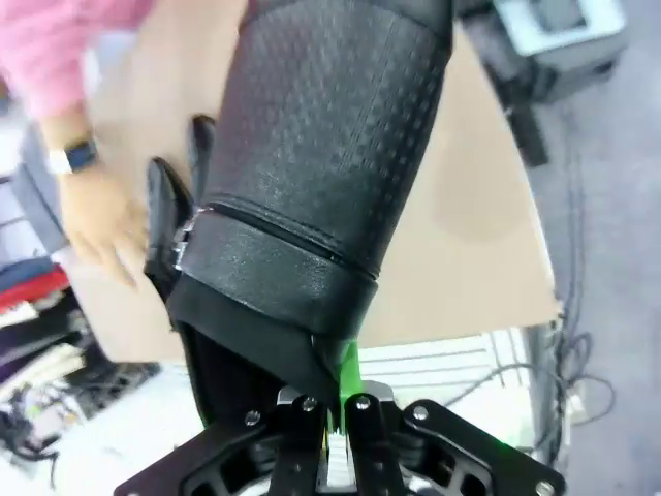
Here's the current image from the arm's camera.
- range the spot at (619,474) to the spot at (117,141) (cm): 227.5
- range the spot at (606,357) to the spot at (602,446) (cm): 51.5
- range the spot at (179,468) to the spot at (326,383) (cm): 4.8
